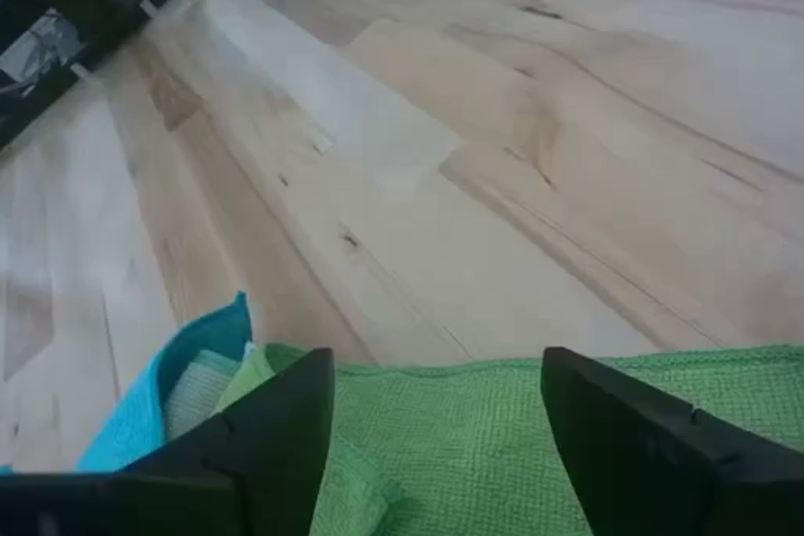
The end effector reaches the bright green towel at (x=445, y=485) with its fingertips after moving 6mm to the right, 55mm down and 24mm forward.
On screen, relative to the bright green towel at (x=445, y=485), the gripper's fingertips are higher.
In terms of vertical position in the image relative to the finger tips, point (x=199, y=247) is further up.
